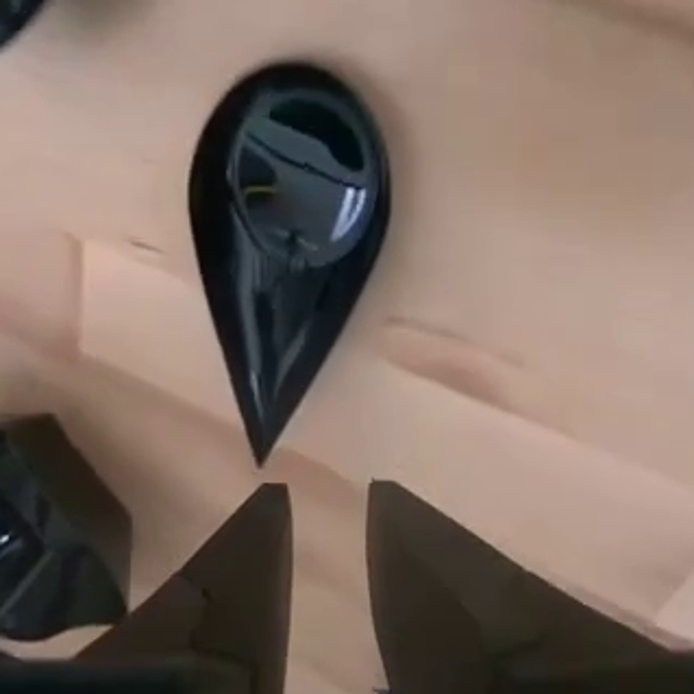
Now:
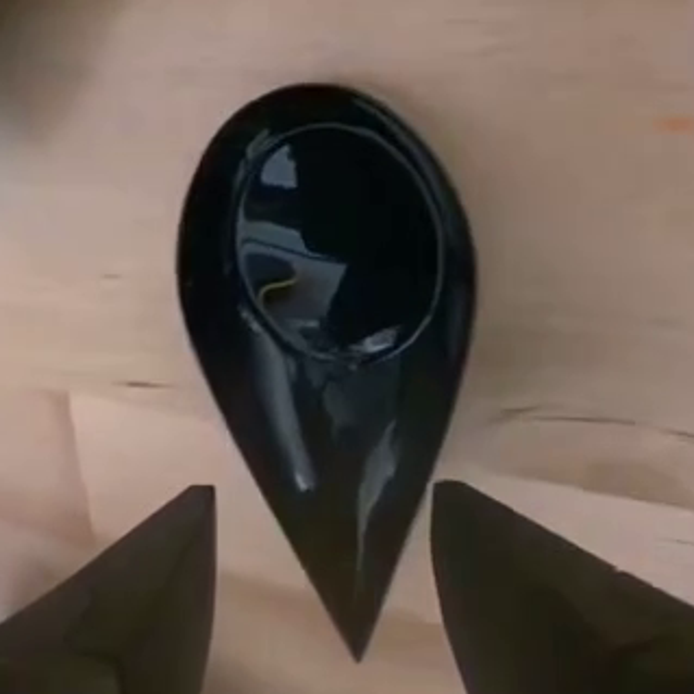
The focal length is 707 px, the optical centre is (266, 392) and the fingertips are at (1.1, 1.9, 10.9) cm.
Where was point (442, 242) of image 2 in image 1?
[370, 197]
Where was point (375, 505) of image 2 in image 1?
[289, 369]
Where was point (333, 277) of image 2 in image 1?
[298, 200]
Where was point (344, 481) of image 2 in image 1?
[276, 349]
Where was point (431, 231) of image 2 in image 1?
[365, 188]
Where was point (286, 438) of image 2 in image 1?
[244, 309]
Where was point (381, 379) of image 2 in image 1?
[311, 278]
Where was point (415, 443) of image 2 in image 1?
[323, 329]
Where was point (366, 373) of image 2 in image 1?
[304, 276]
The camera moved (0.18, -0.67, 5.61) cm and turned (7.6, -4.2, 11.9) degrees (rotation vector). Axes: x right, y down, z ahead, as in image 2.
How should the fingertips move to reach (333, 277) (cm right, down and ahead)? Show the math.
Same point in image 1: (298, 200)
Lens distortion: small
With the camera's turn undone = (298, 200) rotated by (-7.6, 4.2, -11.9) degrees = (318, 289)
Shift in x = 318 - 333 = -15 px
Pixels from centre = 318 - 266 = 52 px
Depth = (focal length * move right - pixels from centre * move ahead) / shift = (707 * 0.18 - 52 * 5.61) / (-15) = (127.26 - 291.72) / (-15) = -164.46 / (-15) = 11.0 cm
Right of the camera = (x - centre x) * depth / focal length = (333 - 266) * 11.0 / 707 = 1.0 cm
Down from the camera = (y - centre y) * depth / focal length = (277 - 392) * 11.0 / 707 = -1.8 cm
Offset = (right, down, depth) - fingertips = (1.0, -1.8, 11.0) - (1.1, 1.9, 10.9) = (-0.1, -3.7, 0.1) cm
Would the fingertips close on that exact spot? no
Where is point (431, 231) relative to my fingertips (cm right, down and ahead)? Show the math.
Same point in image 1: (365, 188)
Lens distortion: small
With the camera's turn undone = (365, 188) rotated by (-7.6, 4.2, -11.9) degrees = (380, 263)
Shift in x = 380 - 431 = -51 px
Pixels from centre = 380 - 266 = 114 px
Depth = (focal length * move right - pixels from centre * move ahead) / shift = (707 * 0.18 - 114 * 5.61) / (-51) = (127.26 - 639.54) / (-51) = -512.28 / (-51) = 10.0 cm
Right of the camera = (x - centre x) * depth / focal length = (431 - 266) * 10.0 / 707 = 2.3 cm
Down from the camera = (y - centre y) * depth / focal length = (231 - 392) * 10.0 / 707 = -2.3 cm
Offset = (right, down, depth) - fingertips = (2.3, -2.3, 10.0) - (1.1, 1.9, 10.9) = (1.2, -4.2, -0.9) cm
Would the fingertips close on that exact spot? no
